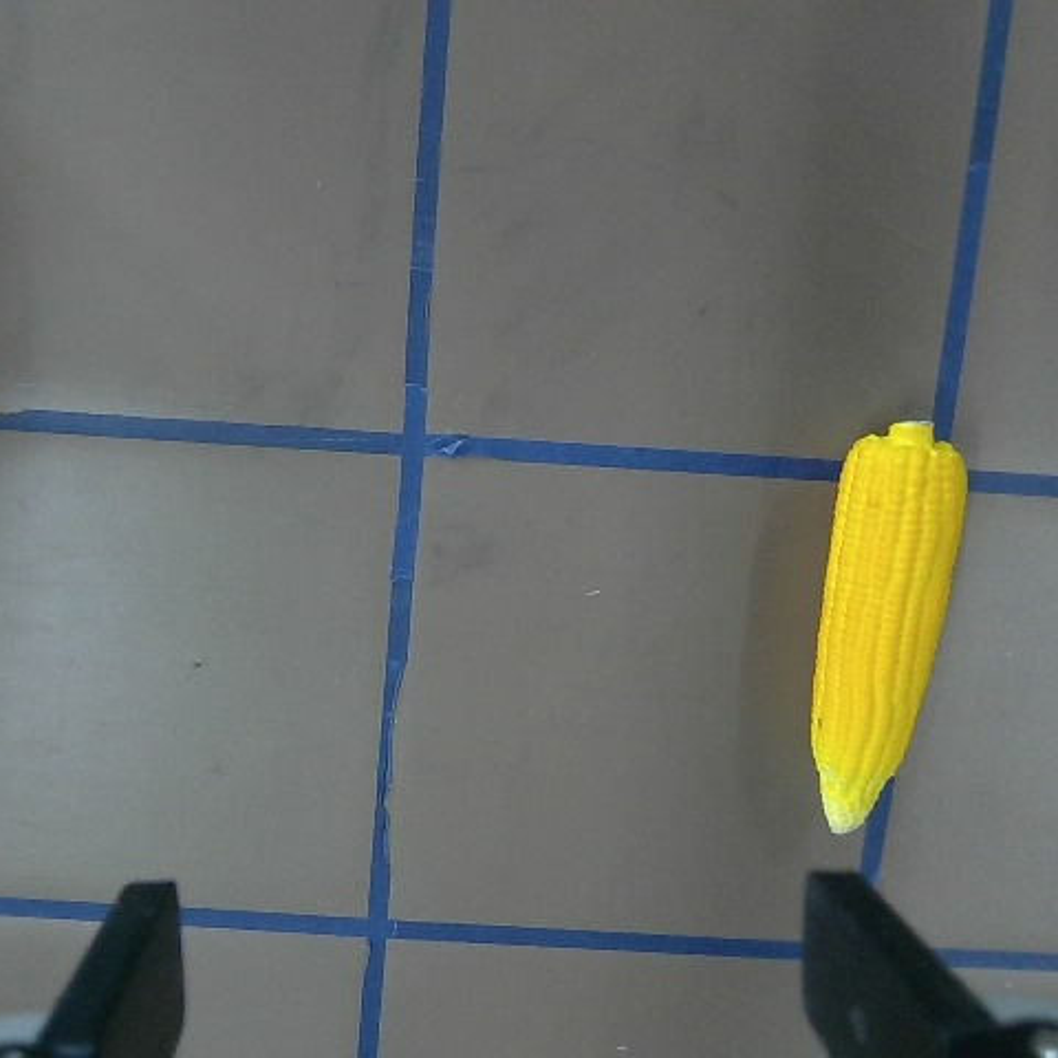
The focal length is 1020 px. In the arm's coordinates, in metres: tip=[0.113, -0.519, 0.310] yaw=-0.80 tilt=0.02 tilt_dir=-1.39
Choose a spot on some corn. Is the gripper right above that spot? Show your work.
Corn: at (898, 527)
Spot straight below the gripper: (428, 579)
Error right in the picture: about 0.193 m
Error up in the picture: about 0.024 m
Picture right, in the arm's axes = (cos(yaw), sin(yaw)) = (cos(-0.80), sin(-0.80)) = (0.697, -0.717)
Picture up, in the arm's axes = (-sin(yaw), cos(yaw)) = (0.717, 0.697)
Move = error right * picture right + error up * picture up = 0.193 * (0.697, -0.717) + 0.024 * (0.717, 0.697) = (0.152, -0.122) m
Target = tip + move = (0.113, -0.519) + (0.152, -0.122) = (0.265, -0.641) m
Length of the move = sqrt(0.152^2 + (-0.122)^2) = 0.195 m
Lined up (within 0.02 m)? 0.195 >= 0.02, so no
